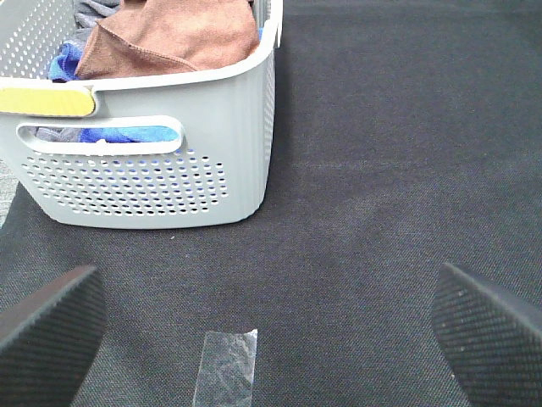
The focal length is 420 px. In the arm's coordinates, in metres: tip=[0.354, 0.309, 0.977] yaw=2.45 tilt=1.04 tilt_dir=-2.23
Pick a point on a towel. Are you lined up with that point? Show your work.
Towel: at (170, 38)
Spot straight below the gripper: below the image
Gap right in the image ≈ -0.120 m
Gap up in the image ≈ 0.391 m
Image right, in the arm's axes = (cos(yaw), sin(yaw)) = (cos(2.45), sin(2.45)) = (-0.770, 0.638)
Image up, in the arm's axes = (-sin(yaw), cos(yaw)) = (-0.638, -0.770)
Move = gap right × image right + gap up × image up = -0.120 × (-0.770, 0.638) + 0.391 × (-0.638, -0.770) = (-0.157, -0.378) m
Goal = tip + move = (0.354, 0.309) + (-0.157, -0.378) = (0.197, -0.069) m
Distance to move = √((-0.157)² + (-0.378)²) = 0.409 m
Lined up (within 0.02 m)? 0.409 ≥ 0.02, so no
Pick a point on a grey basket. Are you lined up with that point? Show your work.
Grey basket: at (170, 178)
Spot straight below the gripper: below the image
Gap right in the image ≈ -0.089 m
Gap up in the image ≈ 0.176 m
Image right, in the arm's axes = (cos(yaw), sin(yaw)) = (cos(2.45), sin(2.45)) = (-0.770, 0.638)
Image up, in the arm's axes = (-sin(yaw), cos(yaw)) = (-0.638, -0.770)
Move = gap right × image right + gap up × image up = -0.089 × (-0.770, 0.638) + 0.176 × (-0.638, -0.770) = (-0.044, -0.192) m
Goal = tip + move = (0.354, 0.309) + (-0.044, -0.192) = (0.310, 0.117) m
Distance to move = √((-0.044)² + (-0.192)²) = 0.197 m
Lined up (within 0.02 m)? 0.197 ≥ 0.02, so no
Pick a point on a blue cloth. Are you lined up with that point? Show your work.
Blue cloth: at (128, 135)
Spot straight below the gripper: below the image
Gap right in the image ≈ -0.145 m
Gap up in the image ≈ 0.247 m
Image right, in the arm's axes = (cos(yaw), sin(yaw)) = (cos(2.45), sin(2.45)) = (-0.770, 0.638)
Image up, in the arm's axes = (-sin(yaw), cos(yaw)) = (-0.638, -0.770)
Move = gap right × image right + gap up × image up = -0.145 × (-0.770, 0.638) + 0.247 × (-0.638, -0.770) = (-0.046, -0.283) m
Goal = tip + move = (0.354, 0.309) + (-0.046, -0.283) = (0.308, 0.026) m
Distance to move = √((-0.046)² + (-0.283)²) = 0.287 m
Lined up (within 0.02 m)? 0.287 ≥ 0.02, so no
